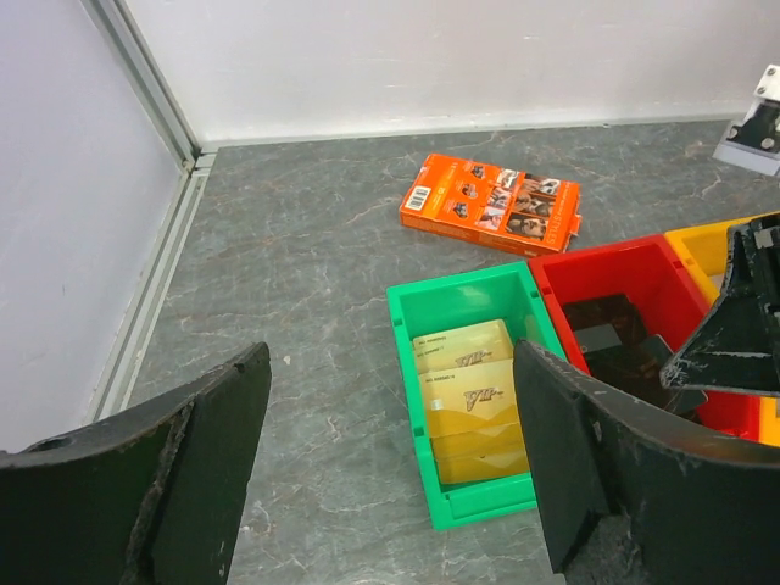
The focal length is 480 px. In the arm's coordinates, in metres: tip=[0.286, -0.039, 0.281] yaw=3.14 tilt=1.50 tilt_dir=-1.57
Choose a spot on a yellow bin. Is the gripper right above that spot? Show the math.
Yellow bin: at (700, 246)
Where the gripper would land: (421, 527)
Gap right in the picture ≈ 0.252 m
Gap up in the picture ≈ 0.203 m
Picture right, in the arm's axes = (cos(yaw), sin(yaw)) = (cos(3.14), sin(3.14)) = (-1.000, 0.002)
Picture up, in the arm's axes = (-sin(yaw), cos(yaw)) = (-0.002, -1.000)
Move = gap right · picture right + gap up · picture up = 0.252 · (-1.000, 0.002) + 0.203 · (-0.002, -1.000) = (-0.252, -0.202) m
New position = tip + move = (0.286, -0.039) + (-0.252, -0.202) = (0.034, -0.241) m
Distance to move = √((-0.252)² + (-0.202)²) = 0.323 m
Lined up (within 0.02 m)? 0.323 ≥ 0.02, so no
